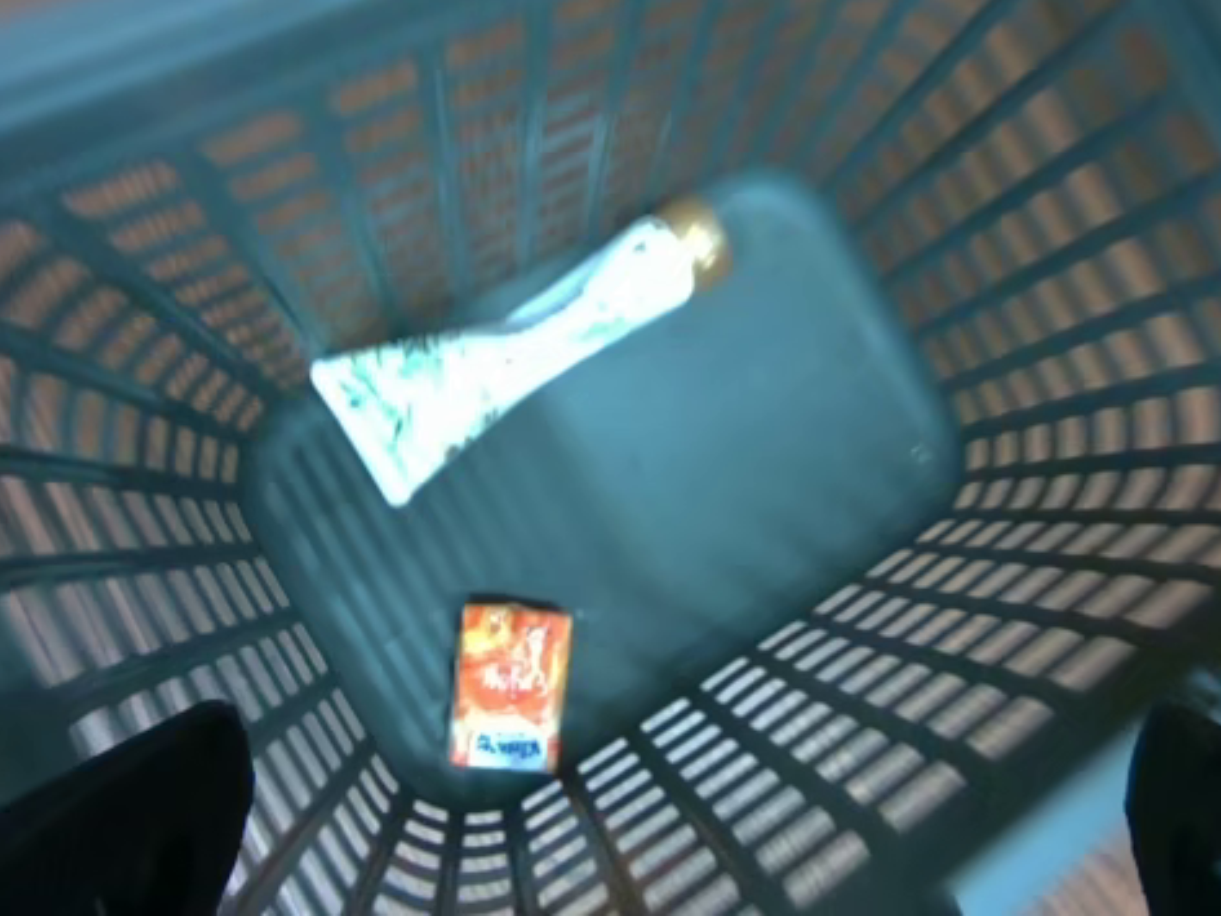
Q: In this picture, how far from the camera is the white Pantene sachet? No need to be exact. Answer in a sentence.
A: The estimated depth of the white Pantene sachet from the camera is 15 inches.
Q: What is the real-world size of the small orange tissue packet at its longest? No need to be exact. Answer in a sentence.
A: The physical length of the small orange tissue packet comes to roughly 3 inches.
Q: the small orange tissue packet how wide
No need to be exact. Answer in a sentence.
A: A gripper closing on the small orange tissue packet needs an opening of about 2 inches.
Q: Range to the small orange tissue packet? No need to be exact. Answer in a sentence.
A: The camera sees the small orange tissue packet at a depth of 16 inches.
